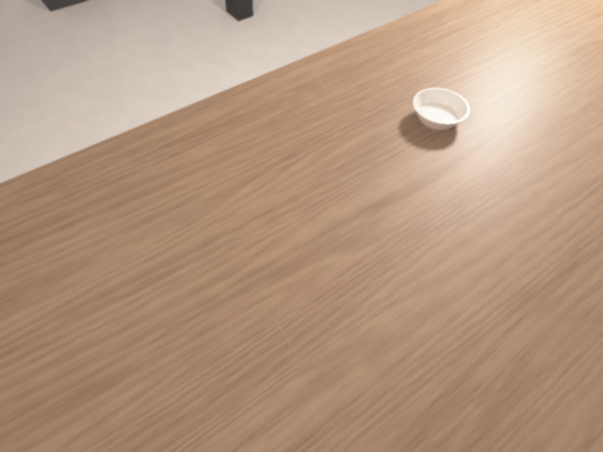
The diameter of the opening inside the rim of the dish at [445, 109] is 6 centimeters.
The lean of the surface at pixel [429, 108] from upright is 89 degrees.
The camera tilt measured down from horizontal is 52 degrees.
